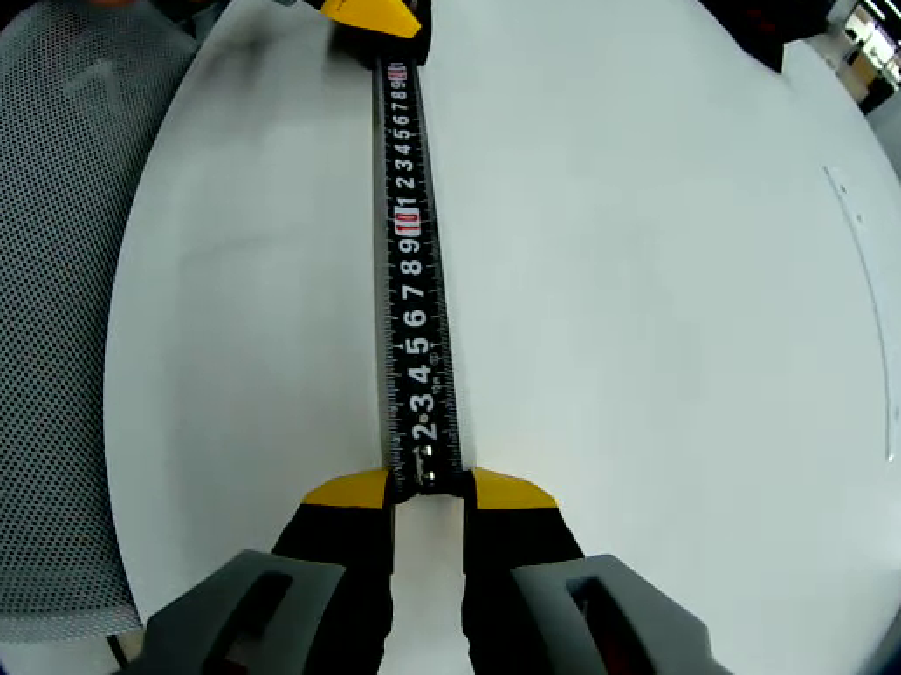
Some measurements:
Does the tape measure fit in 1 cm of space side to side? Yes or no?
No
